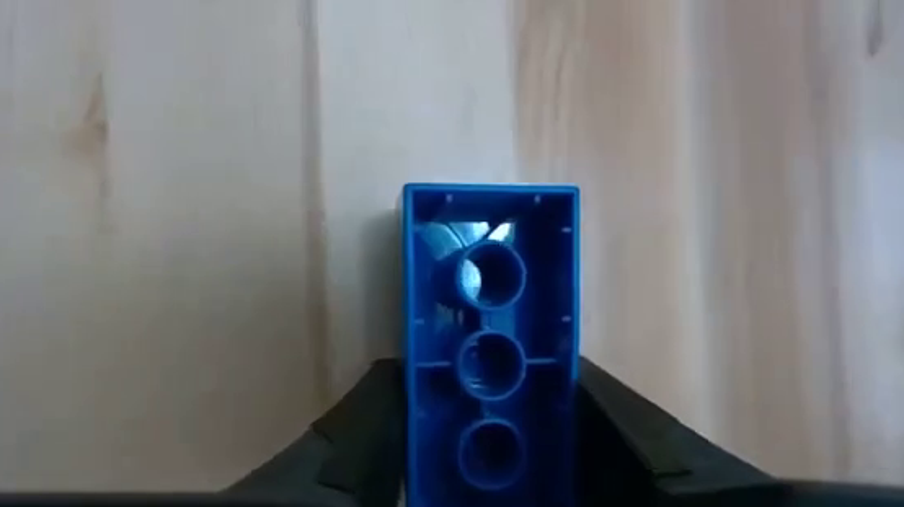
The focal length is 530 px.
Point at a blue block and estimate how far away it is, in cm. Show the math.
Position in the image: (493, 284)
Edges: (405, 368), (576, 366)
Apparent size = sqrt((576 - 405)**2 + (368 - 366)**2) = 171 px
Actual size ~ 3.0 cm
Distance = focal length * actual size / apparent size = 530 * 3.0 / 171 = 9.3 cm
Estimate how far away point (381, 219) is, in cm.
11.4
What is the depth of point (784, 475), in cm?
12.2
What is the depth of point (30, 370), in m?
0.10
